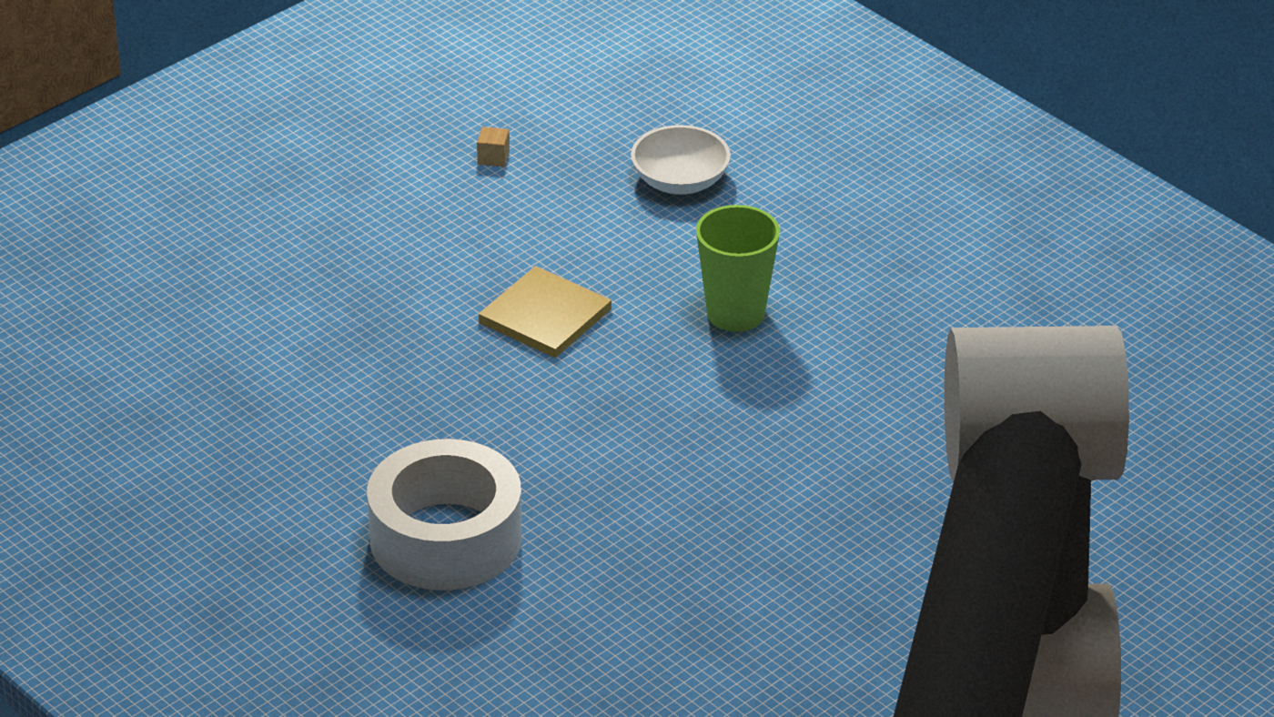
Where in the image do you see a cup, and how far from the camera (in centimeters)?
(737,264), 287.6 centimeters

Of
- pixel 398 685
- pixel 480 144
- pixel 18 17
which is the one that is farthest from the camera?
pixel 18 17

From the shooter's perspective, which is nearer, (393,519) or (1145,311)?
(393,519)

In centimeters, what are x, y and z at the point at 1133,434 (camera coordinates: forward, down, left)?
(283.5, 5.8, -37.7)

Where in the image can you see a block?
(493, 146)

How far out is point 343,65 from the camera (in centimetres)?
320.8

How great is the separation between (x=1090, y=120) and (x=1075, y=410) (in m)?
1.94

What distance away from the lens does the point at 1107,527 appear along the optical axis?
2.75 metres

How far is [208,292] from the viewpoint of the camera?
2.97 meters

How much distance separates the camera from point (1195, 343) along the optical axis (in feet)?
9.58

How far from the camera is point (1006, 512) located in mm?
2300

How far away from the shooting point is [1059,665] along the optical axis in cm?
239.0

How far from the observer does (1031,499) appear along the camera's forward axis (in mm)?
2308

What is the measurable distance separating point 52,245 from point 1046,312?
0.80 m

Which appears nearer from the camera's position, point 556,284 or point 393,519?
point 393,519

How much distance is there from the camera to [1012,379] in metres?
2.34

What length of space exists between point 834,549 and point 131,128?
771 millimetres

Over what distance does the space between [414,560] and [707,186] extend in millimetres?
513

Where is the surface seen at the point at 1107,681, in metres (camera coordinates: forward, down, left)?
(2.390, 0.207, -0.301)
